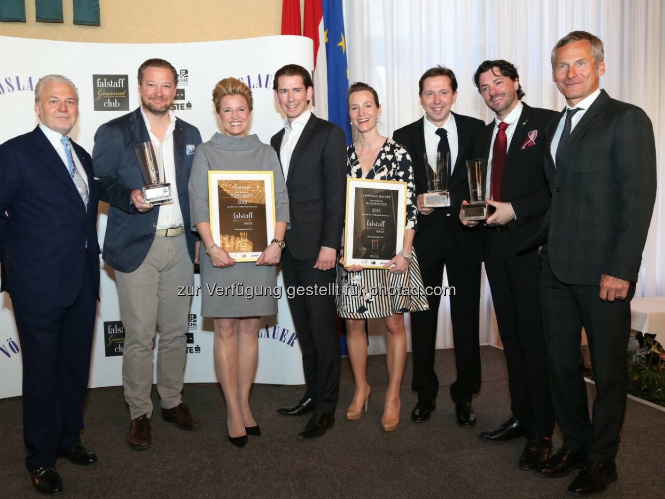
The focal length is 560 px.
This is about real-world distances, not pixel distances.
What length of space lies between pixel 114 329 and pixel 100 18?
99.2 inches

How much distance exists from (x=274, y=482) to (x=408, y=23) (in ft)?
13.9

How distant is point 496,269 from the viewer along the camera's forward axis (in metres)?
2.92

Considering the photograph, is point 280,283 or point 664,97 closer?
point 280,283

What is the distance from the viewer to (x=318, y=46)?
482 centimetres

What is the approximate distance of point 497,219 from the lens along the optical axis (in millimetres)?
2727

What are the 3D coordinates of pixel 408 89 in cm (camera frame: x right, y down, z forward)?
(69, -147, 519)

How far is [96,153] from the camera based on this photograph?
3.02 meters

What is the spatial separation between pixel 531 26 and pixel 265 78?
3156 mm

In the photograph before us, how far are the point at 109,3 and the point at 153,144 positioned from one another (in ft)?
8.48

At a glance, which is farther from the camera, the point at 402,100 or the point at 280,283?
the point at 402,100

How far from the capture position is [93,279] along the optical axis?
2.76 m

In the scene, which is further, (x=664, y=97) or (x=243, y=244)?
(x=664, y=97)

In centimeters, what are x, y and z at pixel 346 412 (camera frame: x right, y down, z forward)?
(8, 99, 344)

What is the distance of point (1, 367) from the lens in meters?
3.77

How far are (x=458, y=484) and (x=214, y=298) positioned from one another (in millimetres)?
1436

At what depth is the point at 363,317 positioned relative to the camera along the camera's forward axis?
119 inches

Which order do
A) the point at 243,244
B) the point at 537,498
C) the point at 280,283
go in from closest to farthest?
the point at 537,498, the point at 243,244, the point at 280,283

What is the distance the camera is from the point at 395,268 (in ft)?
9.85

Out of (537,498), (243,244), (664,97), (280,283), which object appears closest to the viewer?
(537,498)

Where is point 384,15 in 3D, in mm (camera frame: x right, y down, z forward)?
(463, -2096, 5078)

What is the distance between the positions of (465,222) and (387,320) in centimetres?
70

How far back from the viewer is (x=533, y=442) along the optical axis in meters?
2.73
